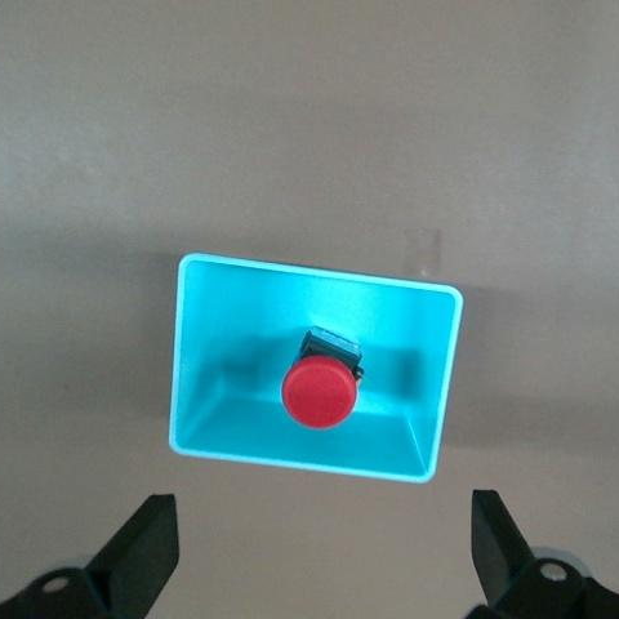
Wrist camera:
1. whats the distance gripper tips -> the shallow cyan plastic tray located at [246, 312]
About 0.193 m straight-line.
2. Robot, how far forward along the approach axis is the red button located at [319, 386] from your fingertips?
Approximately 0.106 m.
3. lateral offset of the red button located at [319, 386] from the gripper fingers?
About 0.011 m to the left, I think.
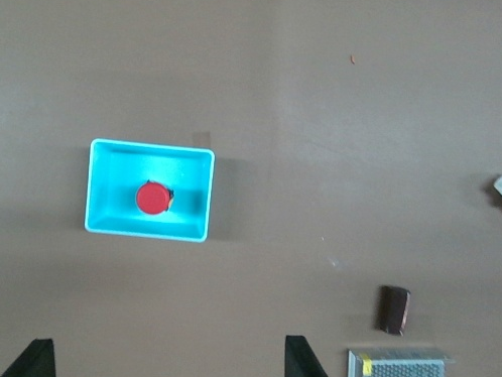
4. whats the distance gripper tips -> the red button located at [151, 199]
About 0.308 m straight-line.
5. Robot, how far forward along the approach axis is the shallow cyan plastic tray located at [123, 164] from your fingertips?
Approximately 0.374 m.
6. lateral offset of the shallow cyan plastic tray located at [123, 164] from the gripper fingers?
About 0.090 m to the left, I think.
